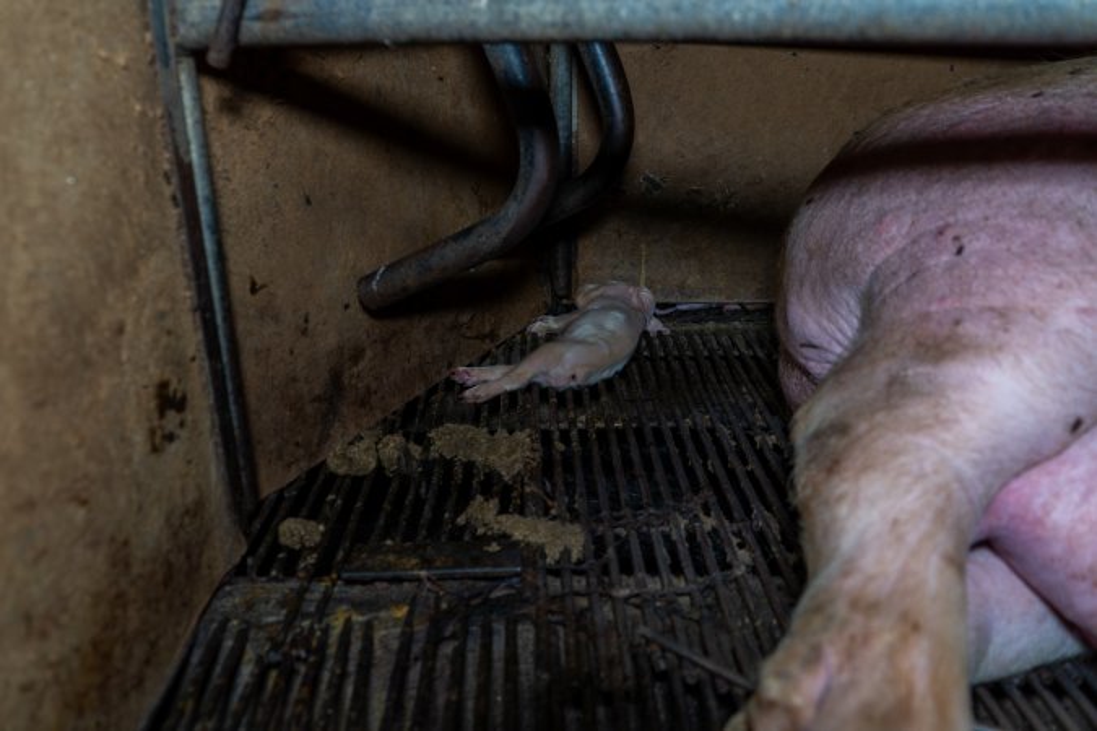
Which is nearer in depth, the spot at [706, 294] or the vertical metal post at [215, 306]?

the vertical metal post at [215, 306]

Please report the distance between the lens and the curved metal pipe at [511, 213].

1.60 m

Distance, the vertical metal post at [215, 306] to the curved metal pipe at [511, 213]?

0.38 m

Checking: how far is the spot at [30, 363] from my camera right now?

1.11 m

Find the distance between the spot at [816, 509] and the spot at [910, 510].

0.07 m

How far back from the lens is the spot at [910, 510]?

1.07 m

